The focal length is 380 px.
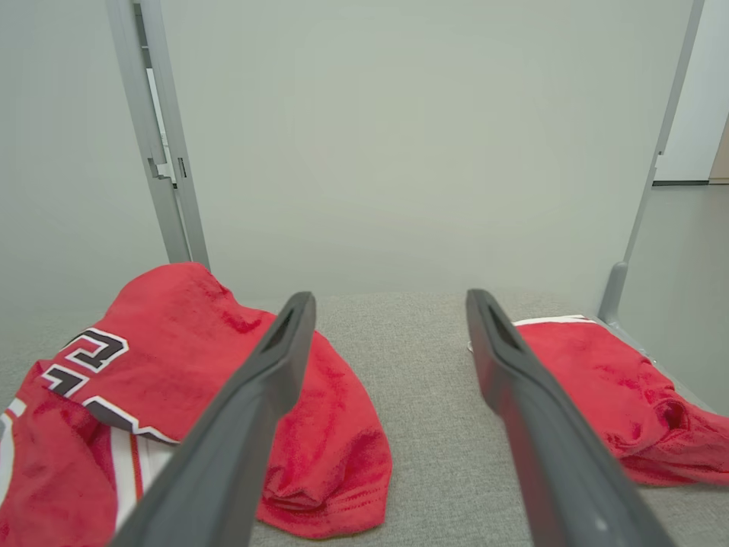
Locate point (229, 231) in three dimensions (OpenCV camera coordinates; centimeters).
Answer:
(-26.5, -8.3, 74.6)

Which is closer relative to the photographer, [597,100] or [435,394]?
[435,394]

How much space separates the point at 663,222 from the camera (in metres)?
2.425

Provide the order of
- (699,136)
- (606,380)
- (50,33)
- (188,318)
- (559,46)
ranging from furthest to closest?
(699,136) → (559,46) → (50,33) → (606,380) → (188,318)

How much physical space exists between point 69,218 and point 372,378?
69.8cm

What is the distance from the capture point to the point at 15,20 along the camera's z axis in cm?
56.5

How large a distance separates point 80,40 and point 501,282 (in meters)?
0.912

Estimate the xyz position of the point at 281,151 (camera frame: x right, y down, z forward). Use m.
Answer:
(-0.152, -0.223, 0.694)

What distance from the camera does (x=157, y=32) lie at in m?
0.597

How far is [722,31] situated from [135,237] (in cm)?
382.4

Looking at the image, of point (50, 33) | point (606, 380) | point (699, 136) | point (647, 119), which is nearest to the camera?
point (606, 380)

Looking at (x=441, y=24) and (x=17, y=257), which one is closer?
(x=441, y=24)

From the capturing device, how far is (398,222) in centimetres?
77.7

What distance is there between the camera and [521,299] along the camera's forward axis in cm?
48.5

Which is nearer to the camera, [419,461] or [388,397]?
[419,461]

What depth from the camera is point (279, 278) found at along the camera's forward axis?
79.9 cm

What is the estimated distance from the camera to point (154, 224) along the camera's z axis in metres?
0.723

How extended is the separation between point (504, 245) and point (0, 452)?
828 millimetres

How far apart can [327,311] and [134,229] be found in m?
0.501

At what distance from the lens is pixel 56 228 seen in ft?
2.316

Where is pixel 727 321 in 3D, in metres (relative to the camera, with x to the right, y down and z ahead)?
(1.474, 0.193, 1.435)

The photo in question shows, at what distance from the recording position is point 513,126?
2.375 feet

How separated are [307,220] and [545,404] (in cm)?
71.0
